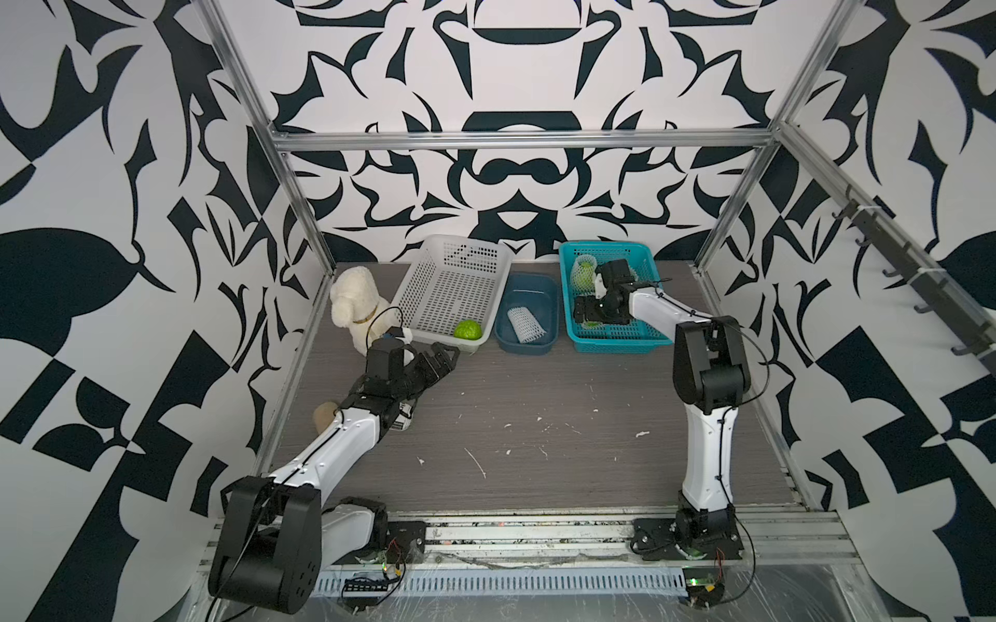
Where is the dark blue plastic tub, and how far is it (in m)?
(540, 293), 1.153 m
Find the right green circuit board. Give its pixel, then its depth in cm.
(703, 588), 71.5 cm
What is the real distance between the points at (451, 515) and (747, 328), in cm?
89.0
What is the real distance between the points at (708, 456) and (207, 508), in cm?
91.5
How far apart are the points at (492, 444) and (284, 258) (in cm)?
72.4
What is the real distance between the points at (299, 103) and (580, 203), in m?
0.732
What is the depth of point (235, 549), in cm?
41.1
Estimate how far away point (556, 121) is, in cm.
93.2
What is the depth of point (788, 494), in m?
0.823
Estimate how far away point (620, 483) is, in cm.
83.1
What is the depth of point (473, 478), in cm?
84.1
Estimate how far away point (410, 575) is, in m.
0.723
